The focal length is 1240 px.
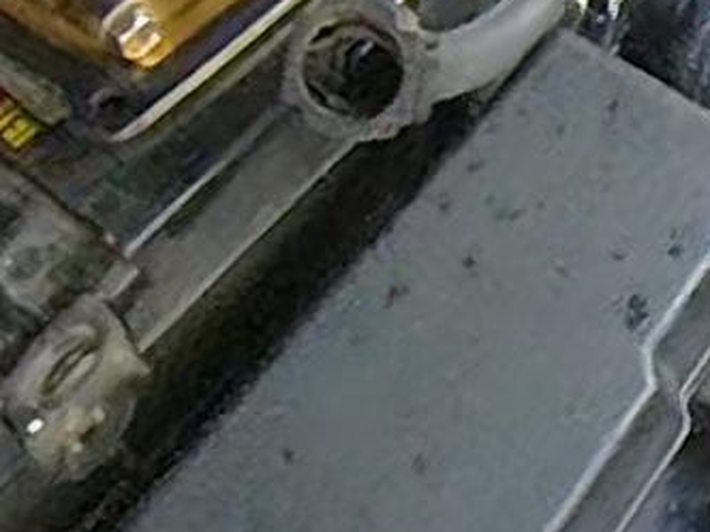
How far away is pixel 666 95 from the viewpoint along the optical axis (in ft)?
0.829

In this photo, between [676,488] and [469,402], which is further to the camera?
[676,488]

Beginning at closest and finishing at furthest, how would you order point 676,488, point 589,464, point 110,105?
1. point 589,464
2. point 110,105
3. point 676,488

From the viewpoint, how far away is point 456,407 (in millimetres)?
229

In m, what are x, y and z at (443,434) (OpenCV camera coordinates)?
(0.016, 0.031, 0.227)

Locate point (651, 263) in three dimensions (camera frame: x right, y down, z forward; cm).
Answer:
(5.8, 0.0, 23.6)

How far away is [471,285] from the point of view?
23.9 centimetres

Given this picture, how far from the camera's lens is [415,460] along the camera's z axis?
8.85 inches

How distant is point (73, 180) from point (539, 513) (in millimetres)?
108

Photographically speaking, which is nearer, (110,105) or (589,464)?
(589,464)

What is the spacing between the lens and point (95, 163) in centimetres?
24.6

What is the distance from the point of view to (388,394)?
0.758 ft

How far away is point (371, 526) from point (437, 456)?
0.017 m

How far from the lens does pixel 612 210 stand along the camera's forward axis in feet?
0.795

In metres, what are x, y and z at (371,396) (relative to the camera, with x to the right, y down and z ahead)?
(0.003, 0.024, 0.231)

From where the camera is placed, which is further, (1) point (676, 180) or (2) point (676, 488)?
(2) point (676, 488)

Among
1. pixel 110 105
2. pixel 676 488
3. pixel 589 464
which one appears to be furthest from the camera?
pixel 676 488

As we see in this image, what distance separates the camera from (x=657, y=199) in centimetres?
24.2

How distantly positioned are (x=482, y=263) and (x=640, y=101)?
0.050 metres

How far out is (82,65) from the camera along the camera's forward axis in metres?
0.254

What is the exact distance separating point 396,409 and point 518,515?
29 mm

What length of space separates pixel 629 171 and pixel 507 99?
1.19 inches
